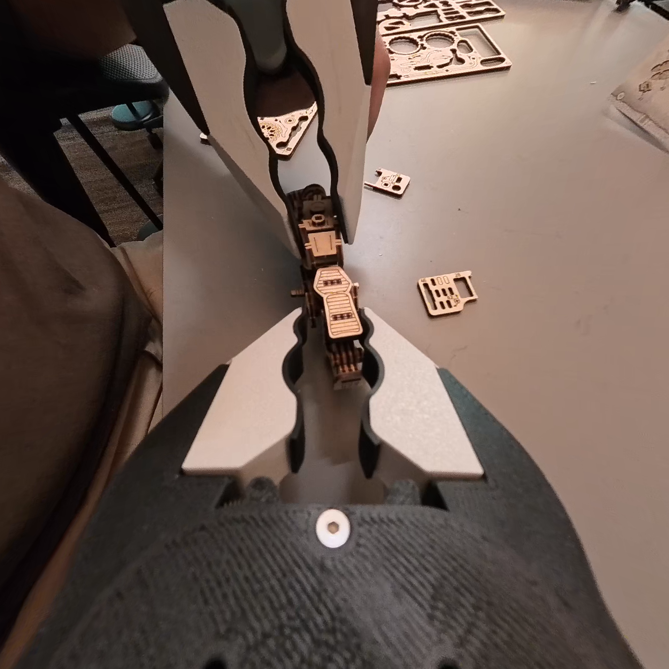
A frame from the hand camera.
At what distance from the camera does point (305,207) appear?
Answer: Estimated at 14.6 centimetres.
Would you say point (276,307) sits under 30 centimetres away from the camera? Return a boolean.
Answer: True
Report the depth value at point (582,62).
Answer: Close to 29.8 centimetres.
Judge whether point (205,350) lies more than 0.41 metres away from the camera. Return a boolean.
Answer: False
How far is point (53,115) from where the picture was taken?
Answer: The depth is 26.0 centimetres.
